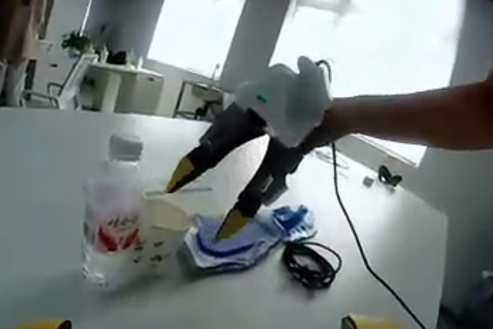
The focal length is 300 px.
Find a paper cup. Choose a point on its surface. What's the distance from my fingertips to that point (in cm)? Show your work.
Where the fingertips would meet: at (200, 306), depth: about 12.4 cm
Paper cup: at (165, 222), depth: about 33.6 cm
Ahead = object depth - fingertip depth = 33.6 - 12.4 = 21.2 cm
Right of the fingertips: about -4.5 cm
Down from the fingertips: about -1.5 cm
Distance = sqrt(ahead^2 + right^2 + down^2) = sqrt(21.2^2 + (-4.5)^2 + (-1.5)^2) = 21.7 cm
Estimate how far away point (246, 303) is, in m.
0.366
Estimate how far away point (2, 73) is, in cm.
185.3
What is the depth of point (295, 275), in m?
0.453
